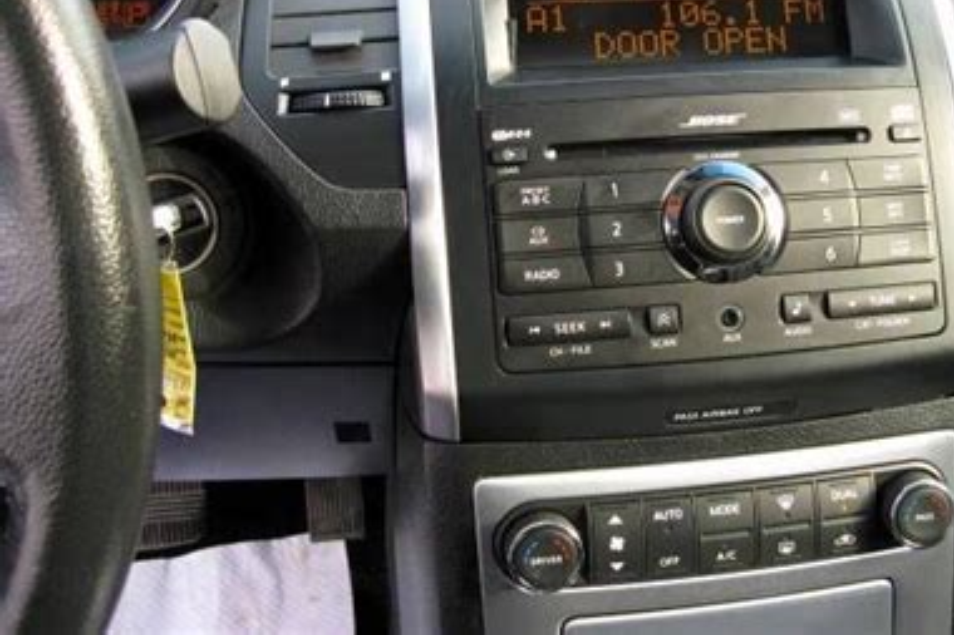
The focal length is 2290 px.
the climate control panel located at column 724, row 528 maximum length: 7 inches
